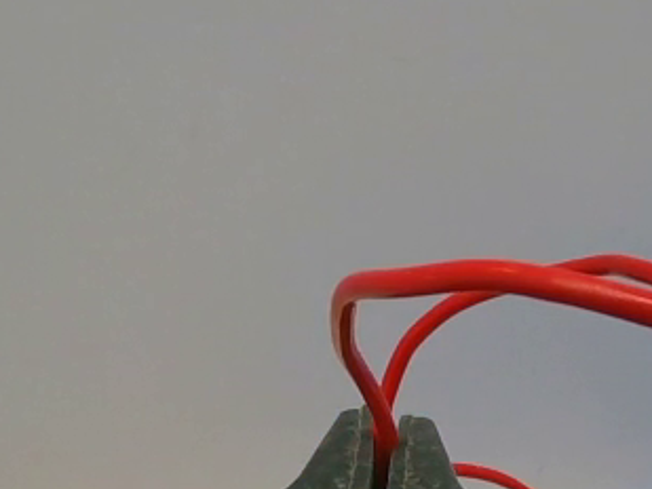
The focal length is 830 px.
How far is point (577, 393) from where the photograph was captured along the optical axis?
0.50 m

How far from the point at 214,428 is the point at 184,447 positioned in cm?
2.1

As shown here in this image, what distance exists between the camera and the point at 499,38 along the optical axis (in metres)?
0.36

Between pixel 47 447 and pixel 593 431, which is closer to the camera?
pixel 47 447

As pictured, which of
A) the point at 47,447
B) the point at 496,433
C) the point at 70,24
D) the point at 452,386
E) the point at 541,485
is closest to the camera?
the point at 70,24

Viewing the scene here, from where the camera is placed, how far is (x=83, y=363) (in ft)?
1.36

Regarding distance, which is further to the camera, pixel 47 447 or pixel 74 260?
pixel 47 447

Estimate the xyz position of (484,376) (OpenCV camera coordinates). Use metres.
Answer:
(0.093, 0.077, 0.475)

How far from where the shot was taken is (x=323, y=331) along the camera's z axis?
43.1cm

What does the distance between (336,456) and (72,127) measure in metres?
0.26

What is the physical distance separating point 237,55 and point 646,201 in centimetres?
22.2

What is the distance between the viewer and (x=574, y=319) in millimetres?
462

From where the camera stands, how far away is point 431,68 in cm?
35.8

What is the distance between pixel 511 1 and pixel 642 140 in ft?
0.34

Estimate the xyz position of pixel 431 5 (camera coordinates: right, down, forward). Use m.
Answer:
(0.043, -0.096, 0.342)

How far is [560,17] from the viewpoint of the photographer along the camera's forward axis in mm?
355

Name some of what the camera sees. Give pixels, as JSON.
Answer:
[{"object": "red cable", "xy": [585, 289]}]

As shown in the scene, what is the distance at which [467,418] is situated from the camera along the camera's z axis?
0.49 m
